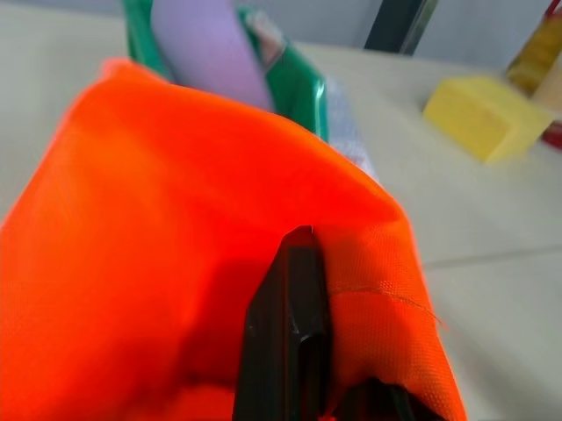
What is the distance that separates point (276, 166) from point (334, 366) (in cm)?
5.0

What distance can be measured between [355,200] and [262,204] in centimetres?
2.8

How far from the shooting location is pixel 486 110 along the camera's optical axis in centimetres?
38.3

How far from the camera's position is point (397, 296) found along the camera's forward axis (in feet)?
0.207

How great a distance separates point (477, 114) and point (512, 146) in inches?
2.43

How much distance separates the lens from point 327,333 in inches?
2.42

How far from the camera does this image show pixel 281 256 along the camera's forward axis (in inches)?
2.97

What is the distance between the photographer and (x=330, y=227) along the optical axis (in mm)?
84

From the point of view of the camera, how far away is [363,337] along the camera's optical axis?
0.197 feet

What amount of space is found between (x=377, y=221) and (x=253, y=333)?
0.037 m

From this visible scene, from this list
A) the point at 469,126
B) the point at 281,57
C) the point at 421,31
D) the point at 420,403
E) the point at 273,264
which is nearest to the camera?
the point at 420,403

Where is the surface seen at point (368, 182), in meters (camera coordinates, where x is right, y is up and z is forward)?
(0.020, 0.007, 0.082)

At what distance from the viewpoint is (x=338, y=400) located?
0.200 ft

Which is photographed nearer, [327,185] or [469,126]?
[327,185]

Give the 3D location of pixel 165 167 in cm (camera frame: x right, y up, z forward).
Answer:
(-3.5, 1.3, 10.2)

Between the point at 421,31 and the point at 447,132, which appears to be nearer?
the point at 447,132

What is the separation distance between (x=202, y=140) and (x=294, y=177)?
0.028 m

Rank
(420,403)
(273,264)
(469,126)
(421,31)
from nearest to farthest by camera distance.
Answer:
(420,403), (273,264), (469,126), (421,31)

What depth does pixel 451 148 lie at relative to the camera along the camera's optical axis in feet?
1.344

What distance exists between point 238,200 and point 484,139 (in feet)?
1.257

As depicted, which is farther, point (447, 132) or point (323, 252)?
point (447, 132)

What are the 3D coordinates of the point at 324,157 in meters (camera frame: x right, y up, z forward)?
(0.010, 0.013, 0.084)

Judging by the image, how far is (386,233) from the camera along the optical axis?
0.075 m
